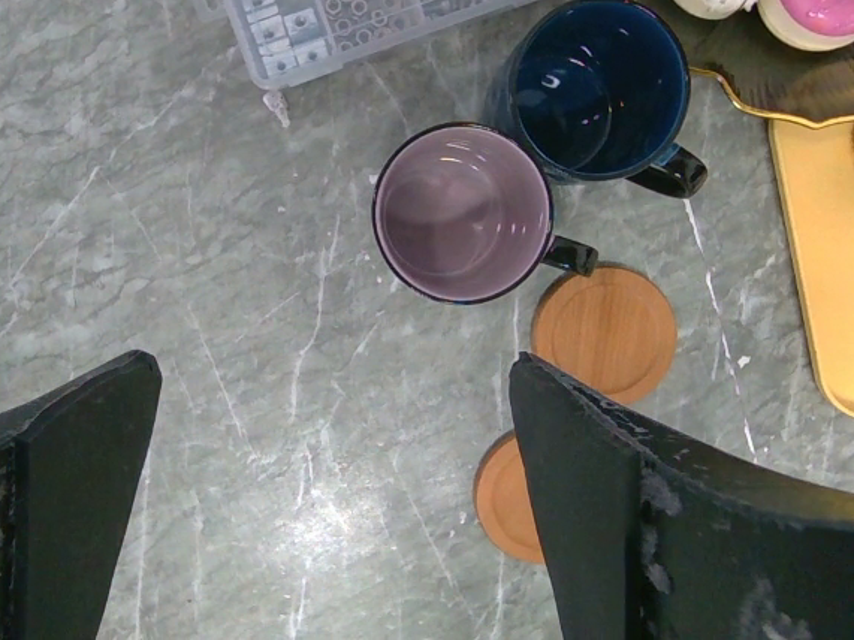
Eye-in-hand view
- Which side of the image, left or right, is nearer to the pink donut?
= right
- For the pink donut to have a smaller x coordinate than the mauve mug located at 461,210, which way must the x-axis increase across the image: left or right?
= left
- When the navy mug located at 593,85 is dragged toward the photo's centre, which side of it trails, right or left?
= right
- If the picture were rotated 270 degrees clockwise, would the navy mug located at 593,85 appear below or above the mauve mug located at 461,210?
= above
